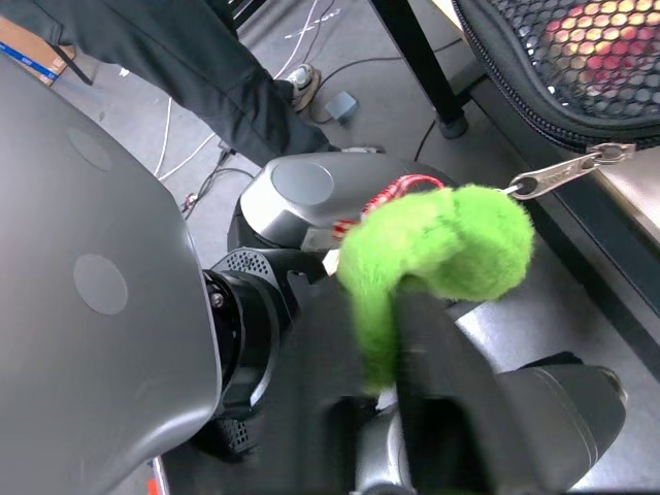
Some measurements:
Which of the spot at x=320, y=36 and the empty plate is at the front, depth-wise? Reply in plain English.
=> I don't see any empty plate in this image.
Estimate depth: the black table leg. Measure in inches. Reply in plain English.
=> Measured from the camera, the black table leg is 31.6 inches away.
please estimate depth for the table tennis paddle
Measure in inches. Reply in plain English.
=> I'd need a view that shows the table tennis paddle, and this one doesn't.
